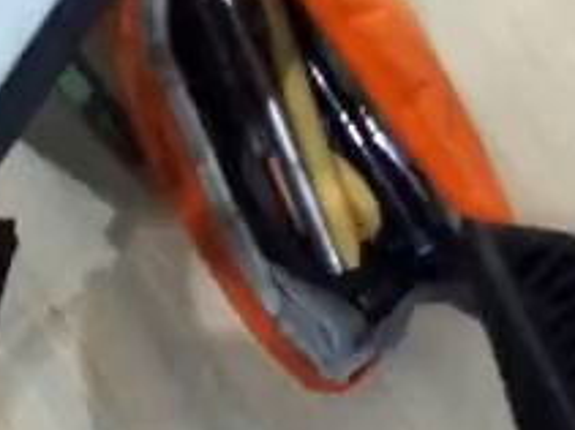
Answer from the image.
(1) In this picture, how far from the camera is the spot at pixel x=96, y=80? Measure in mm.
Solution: 386 mm
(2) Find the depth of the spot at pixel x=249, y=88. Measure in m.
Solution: 0.353 m
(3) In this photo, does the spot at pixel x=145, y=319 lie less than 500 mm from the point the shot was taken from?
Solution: Yep
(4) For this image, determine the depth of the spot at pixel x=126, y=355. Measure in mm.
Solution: 396 mm
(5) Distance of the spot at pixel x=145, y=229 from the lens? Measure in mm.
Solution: 393 mm
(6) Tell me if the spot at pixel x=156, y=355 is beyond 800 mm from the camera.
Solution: Nope
